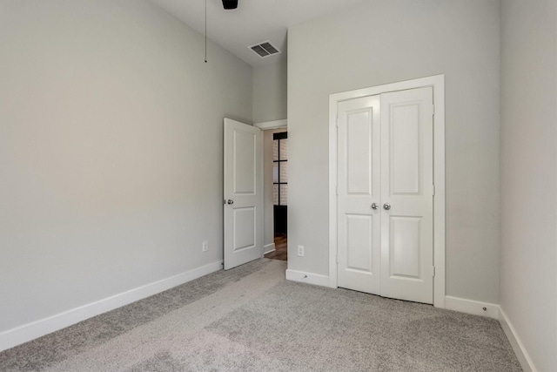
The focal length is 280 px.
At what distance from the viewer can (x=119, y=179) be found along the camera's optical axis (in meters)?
2.55

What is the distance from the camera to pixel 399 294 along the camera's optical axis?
264cm

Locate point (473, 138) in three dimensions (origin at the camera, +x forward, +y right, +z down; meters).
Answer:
(2.34, 1.64, -0.40)

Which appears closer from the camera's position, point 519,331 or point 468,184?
point 519,331

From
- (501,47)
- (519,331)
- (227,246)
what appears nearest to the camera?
(519,331)

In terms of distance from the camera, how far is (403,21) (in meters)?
2.64

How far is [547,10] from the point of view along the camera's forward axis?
1364mm

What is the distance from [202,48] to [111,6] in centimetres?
112

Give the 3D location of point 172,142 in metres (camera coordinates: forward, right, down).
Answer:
(3.08, -1.17, -0.48)

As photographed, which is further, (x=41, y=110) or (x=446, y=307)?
(x=446, y=307)

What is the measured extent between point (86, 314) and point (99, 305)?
111 millimetres

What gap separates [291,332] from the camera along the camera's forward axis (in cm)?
204

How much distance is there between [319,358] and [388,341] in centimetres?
54

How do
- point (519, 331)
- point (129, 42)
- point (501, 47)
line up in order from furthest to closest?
point (129, 42) → point (501, 47) → point (519, 331)

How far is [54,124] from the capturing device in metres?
2.12

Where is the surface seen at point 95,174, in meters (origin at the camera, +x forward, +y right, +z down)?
(2.37, -1.57, -0.10)

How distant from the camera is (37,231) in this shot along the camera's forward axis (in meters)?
2.02

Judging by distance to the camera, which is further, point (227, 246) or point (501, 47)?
point (227, 246)

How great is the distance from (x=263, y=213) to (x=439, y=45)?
3053mm

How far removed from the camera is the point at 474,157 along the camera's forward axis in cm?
234

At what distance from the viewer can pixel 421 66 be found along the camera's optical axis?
2551 mm

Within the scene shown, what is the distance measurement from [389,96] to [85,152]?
2.77 metres

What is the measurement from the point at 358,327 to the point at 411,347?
384mm
